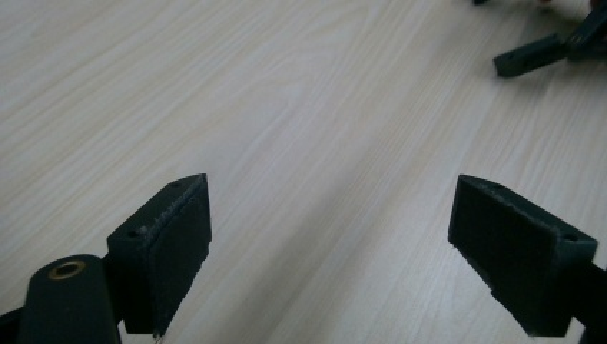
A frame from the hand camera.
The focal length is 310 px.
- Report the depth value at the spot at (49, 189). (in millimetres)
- Approximately 189mm.
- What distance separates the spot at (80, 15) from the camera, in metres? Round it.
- Approximately 0.25m.
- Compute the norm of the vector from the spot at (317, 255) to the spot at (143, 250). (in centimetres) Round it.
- approx 13cm
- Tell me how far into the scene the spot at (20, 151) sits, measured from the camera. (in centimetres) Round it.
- 20cm, roughly.
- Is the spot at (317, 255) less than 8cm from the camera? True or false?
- False.
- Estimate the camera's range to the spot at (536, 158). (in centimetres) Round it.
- That's 22cm.
